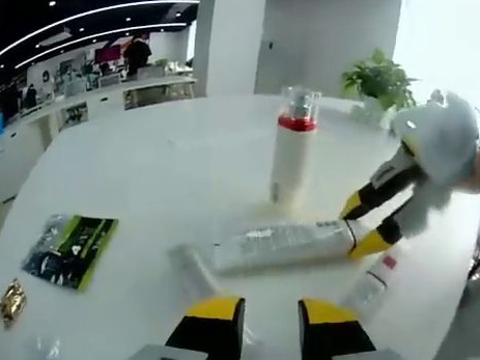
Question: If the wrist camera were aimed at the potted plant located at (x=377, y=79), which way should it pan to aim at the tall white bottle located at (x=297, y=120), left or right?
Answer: Left

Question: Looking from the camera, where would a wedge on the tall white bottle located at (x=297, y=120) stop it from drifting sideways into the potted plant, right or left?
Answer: Right

